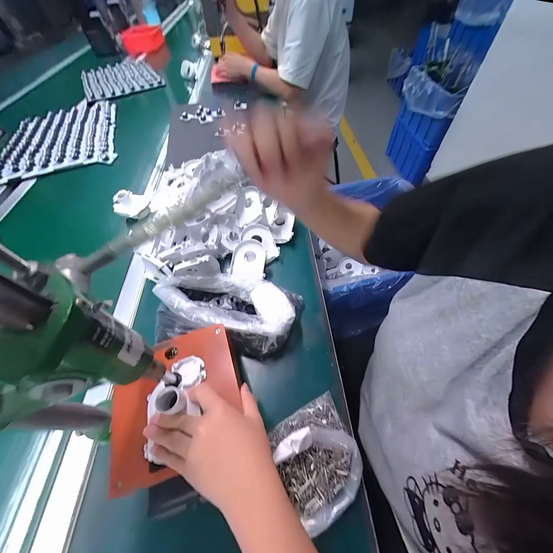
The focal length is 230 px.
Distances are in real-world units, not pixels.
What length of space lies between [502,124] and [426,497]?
5.027ft

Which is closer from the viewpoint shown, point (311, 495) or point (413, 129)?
point (311, 495)

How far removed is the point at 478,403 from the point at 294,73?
1.03 meters

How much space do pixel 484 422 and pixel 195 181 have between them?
60.5 cm

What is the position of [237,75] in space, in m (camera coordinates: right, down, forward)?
(-0.155, -0.792, 0.925)

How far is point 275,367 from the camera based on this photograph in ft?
1.21

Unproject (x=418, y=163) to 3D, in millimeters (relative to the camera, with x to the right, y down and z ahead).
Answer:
(811, -649, 1341)

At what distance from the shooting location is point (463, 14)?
1.20 metres

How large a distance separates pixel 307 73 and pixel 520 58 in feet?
2.78

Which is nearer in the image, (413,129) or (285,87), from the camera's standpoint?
(285,87)

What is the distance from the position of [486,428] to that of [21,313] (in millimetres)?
325

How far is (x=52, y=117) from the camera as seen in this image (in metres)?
0.86

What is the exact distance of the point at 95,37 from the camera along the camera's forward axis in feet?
3.90

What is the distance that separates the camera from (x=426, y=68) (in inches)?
47.78

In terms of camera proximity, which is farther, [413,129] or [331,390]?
[413,129]

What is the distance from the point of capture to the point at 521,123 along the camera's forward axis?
3.474 ft

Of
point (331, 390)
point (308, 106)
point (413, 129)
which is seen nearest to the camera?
point (331, 390)

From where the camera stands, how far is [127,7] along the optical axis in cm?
146.0

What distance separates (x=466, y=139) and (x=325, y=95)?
767mm

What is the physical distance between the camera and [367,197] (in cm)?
85.0

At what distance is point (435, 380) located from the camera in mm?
228

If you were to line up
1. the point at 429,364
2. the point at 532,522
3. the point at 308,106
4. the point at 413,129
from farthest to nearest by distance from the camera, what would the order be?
the point at 413,129 > the point at 308,106 > the point at 429,364 > the point at 532,522

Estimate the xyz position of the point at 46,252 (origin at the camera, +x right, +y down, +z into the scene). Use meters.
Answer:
(-0.726, -0.076, 0.740)
